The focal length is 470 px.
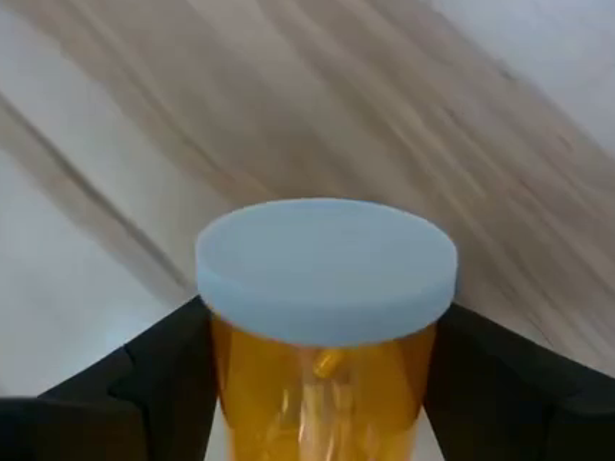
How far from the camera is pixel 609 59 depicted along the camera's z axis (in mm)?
83

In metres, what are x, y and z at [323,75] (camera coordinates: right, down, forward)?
(0.003, -0.030, 0.089)

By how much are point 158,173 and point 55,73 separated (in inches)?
1.22

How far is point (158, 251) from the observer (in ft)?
0.345

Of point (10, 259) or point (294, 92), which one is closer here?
point (294, 92)

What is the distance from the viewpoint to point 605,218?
0.091 metres

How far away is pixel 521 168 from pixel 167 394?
0.074 metres

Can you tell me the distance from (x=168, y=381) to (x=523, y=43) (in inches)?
3.20

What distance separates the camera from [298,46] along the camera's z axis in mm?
88

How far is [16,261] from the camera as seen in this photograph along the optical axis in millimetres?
111

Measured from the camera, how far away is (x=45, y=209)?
106 mm

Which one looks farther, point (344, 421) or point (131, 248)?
point (131, 248)

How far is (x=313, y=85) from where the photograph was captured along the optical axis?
0.090 metres

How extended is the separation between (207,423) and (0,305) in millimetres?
72

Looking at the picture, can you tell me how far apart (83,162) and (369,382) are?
3.01 inches

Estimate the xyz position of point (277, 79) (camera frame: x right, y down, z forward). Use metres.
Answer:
(-0.006, -0.030, 0.090)

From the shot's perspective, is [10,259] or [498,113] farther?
[10,259]

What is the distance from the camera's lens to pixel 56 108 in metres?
0.098

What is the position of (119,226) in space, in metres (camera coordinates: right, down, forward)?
(-0.044, -0.001, 0.105)

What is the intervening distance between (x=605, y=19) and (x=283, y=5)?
5.5 cm

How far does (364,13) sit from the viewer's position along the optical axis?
0.279 ft
